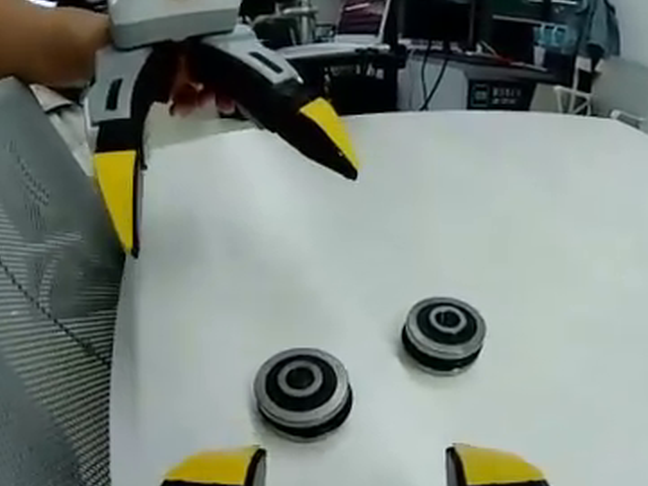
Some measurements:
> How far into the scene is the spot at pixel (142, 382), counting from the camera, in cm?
roughly 17.6 centimetres
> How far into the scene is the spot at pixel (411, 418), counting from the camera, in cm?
roughly 15.4 centimetres
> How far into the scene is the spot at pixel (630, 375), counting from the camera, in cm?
roughly 15.4 centimetres
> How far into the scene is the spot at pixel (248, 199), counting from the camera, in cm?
roughly 35.5 centimetres
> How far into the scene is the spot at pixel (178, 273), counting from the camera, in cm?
roughly 25.9 centimetres
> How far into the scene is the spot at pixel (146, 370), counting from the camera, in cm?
roughly 18.3 centimetres
